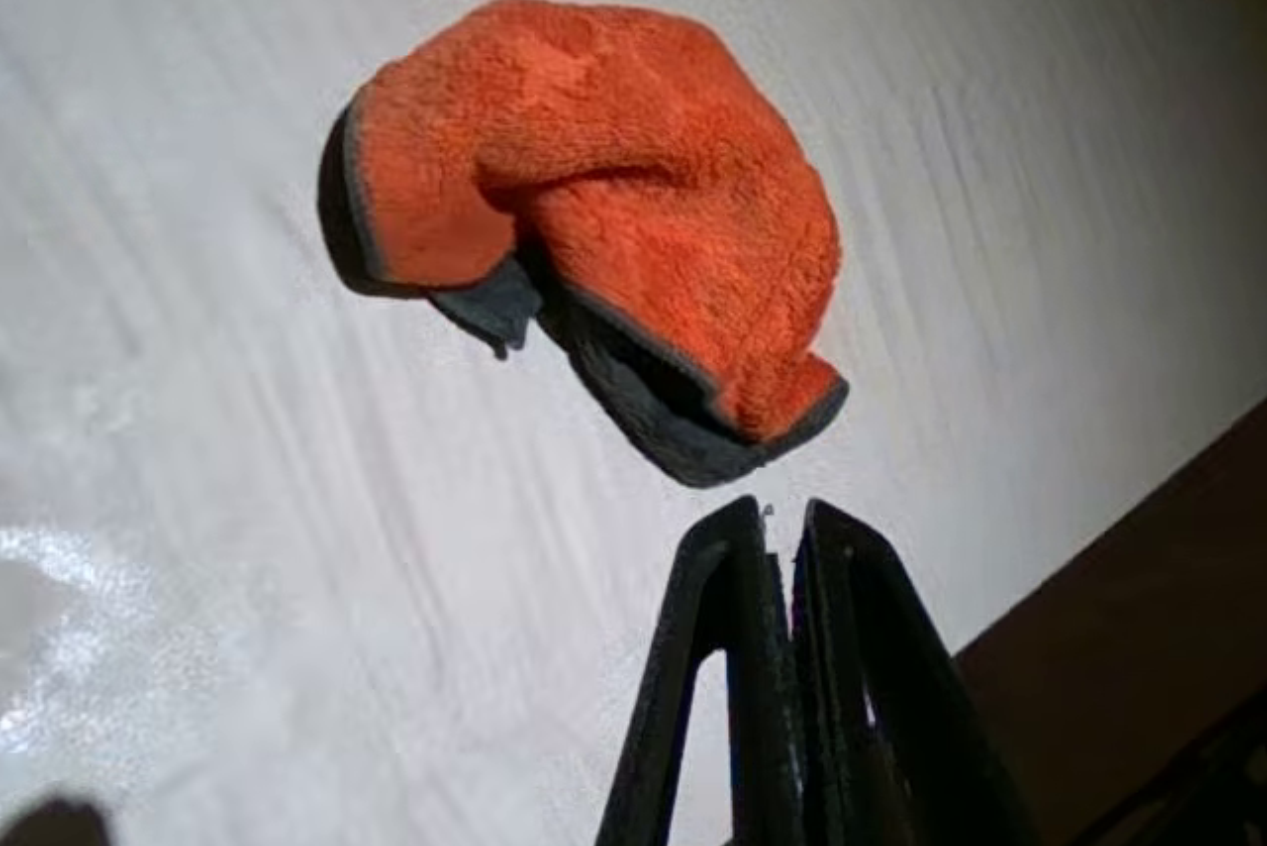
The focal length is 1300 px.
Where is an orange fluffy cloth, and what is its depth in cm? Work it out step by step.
Position in the image: (569, 179)
Opposite edges: (383, 69), (816, 328)
Apparent size = sqrt((816 - 383)^2 + (328 - 69)^2) = 505 px
Real size ≈ 14.5 cm
Depth = focal length * real size / apparent size = 1300 * 14.5 / 505 = 37.3 cm
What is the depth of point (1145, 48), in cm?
65.3
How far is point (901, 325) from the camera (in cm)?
50.2
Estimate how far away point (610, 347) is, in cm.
38.6
